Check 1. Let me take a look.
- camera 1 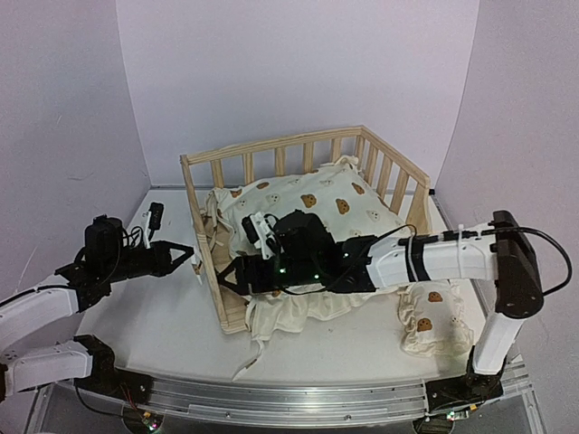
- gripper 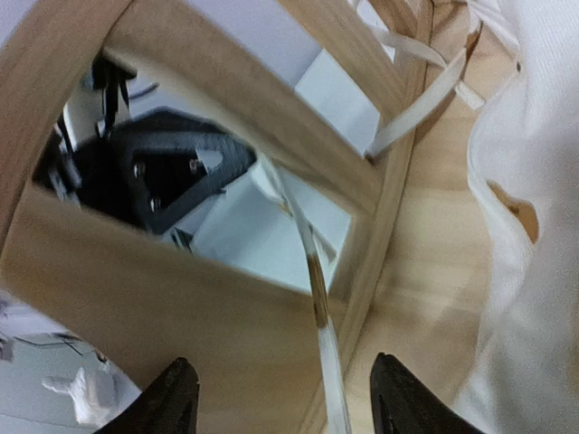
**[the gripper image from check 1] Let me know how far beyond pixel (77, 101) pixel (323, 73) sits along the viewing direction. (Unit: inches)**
12.7

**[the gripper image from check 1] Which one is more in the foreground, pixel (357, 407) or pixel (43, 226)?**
pixel (43, 226)

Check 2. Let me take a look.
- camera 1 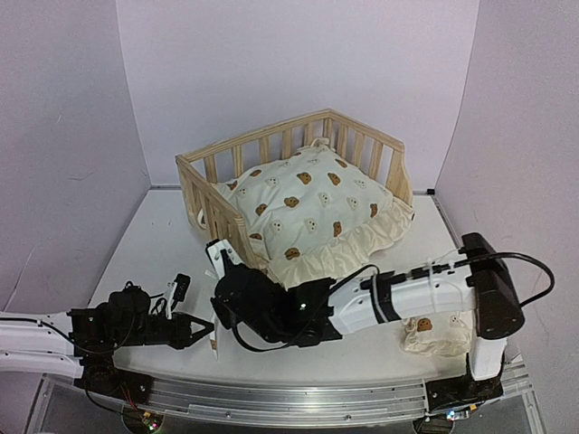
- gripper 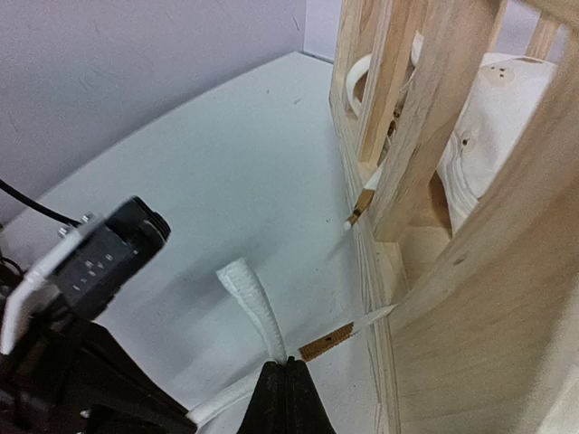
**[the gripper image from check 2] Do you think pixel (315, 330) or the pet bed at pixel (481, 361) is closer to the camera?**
pet bed at pixel (481, 361)

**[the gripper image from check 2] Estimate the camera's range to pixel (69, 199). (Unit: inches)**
13.7

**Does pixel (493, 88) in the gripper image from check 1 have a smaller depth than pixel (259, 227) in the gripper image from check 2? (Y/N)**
Y

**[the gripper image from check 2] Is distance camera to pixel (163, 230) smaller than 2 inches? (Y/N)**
N

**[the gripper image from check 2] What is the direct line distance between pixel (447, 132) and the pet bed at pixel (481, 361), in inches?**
3.6

